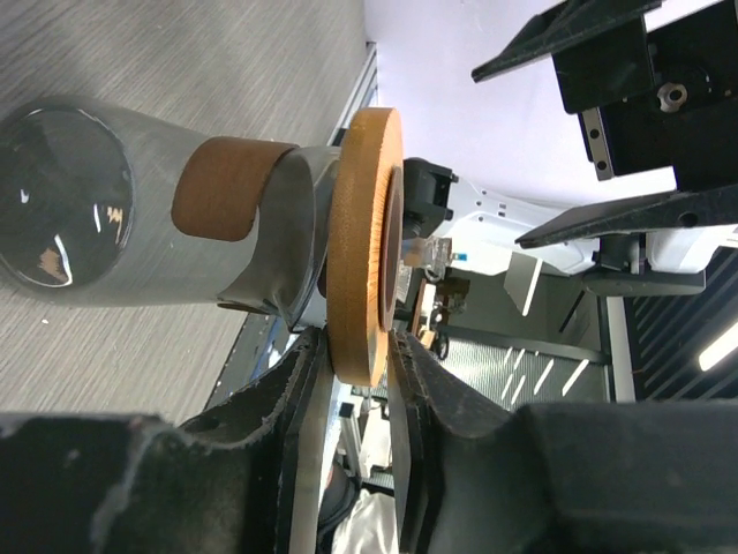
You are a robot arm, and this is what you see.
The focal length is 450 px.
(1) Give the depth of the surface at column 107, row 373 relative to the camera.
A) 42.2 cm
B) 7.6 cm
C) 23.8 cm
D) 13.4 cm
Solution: C) 23.8 cm
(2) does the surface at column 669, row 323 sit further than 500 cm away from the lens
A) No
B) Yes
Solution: A) No
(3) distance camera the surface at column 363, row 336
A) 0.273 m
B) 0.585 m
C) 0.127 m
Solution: C) 0.127 m
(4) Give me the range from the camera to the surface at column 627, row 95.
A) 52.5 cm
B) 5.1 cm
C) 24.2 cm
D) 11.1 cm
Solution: C) 24.2 cm
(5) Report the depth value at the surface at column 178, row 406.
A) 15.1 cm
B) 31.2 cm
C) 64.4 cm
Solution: B) 31.2 cm
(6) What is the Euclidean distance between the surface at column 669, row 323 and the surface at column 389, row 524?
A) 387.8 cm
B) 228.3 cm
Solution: A) 387.8 cm
